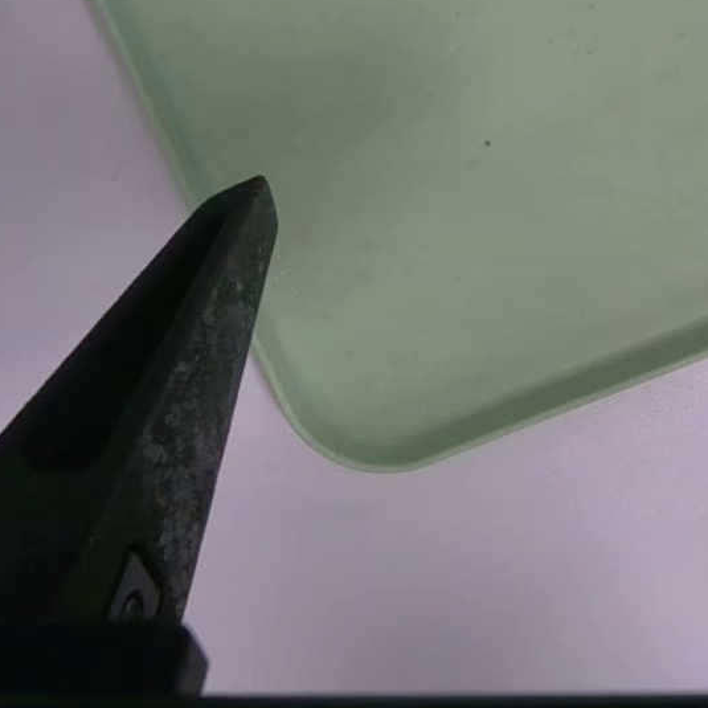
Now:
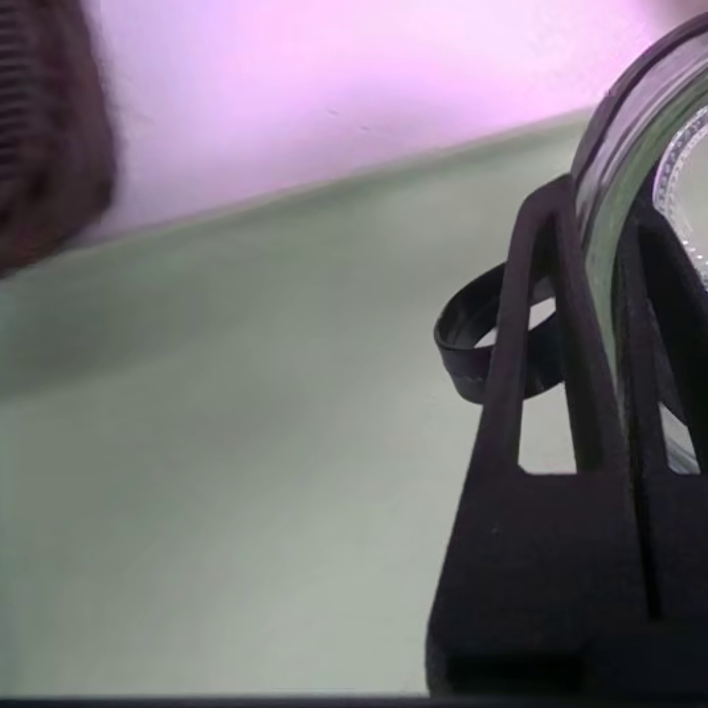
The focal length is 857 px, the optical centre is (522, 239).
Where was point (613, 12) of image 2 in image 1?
out of view
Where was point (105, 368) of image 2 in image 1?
out of view
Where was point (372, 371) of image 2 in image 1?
out of view
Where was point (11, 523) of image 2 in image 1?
out of view
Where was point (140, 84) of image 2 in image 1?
out of view
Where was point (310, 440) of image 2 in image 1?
out of view
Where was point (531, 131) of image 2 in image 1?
out of view
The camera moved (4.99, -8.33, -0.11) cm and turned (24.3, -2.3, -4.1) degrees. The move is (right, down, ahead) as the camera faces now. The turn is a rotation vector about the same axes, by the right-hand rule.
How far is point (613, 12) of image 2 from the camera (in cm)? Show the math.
In image 1: out of view, so can't triangulate
Depth by eye ≈ 32.4 cm
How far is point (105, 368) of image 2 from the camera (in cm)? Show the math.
In image 1: out of view, so can't triangulate
Depth by eye ≈ 28.3 cm
